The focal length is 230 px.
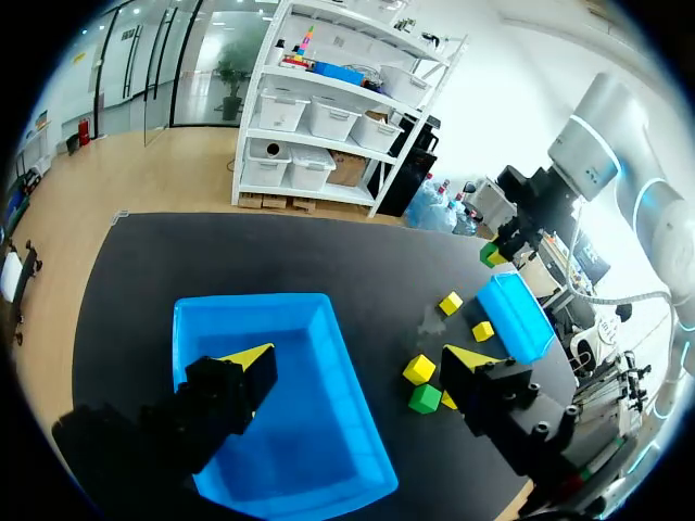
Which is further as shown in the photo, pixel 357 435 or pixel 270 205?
pixel 270 205

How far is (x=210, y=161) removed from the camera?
163.6 centimetres

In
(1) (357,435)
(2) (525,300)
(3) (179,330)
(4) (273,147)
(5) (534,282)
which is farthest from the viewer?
(5) (534,282)

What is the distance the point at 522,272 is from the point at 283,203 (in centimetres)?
195.2

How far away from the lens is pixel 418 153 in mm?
1607

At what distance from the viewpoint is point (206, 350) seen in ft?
0.695

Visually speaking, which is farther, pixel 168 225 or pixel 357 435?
pixel 168 225

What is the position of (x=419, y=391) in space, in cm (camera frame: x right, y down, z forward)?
(8.4, 17.2, 27.0)

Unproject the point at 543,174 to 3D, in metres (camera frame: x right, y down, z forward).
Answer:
(0.261, -0.128, 0.224)

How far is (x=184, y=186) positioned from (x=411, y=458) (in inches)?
78.48

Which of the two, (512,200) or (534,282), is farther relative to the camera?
(534,282)

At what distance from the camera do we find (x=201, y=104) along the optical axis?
187.2 centimetres

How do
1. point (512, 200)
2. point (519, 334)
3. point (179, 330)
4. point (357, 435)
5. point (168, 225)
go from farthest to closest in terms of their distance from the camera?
1. point (519, 334)
2. point (168, 225)
3. point (512, 200)
4. point (357, 435)
5. point (179, 330)

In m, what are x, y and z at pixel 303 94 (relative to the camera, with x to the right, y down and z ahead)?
(-0.378, -1.183, 1.233)

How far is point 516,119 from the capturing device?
1903 millimetres

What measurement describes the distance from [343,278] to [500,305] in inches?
13.87

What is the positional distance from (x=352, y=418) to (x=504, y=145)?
3.218 meters

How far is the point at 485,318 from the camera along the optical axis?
18.10 inches

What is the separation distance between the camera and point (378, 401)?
0.259 metres

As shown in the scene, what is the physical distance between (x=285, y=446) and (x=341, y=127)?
1.513 m

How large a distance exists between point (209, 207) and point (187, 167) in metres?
0.683

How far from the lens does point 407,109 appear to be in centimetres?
122.5

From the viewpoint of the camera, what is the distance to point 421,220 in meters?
1.887
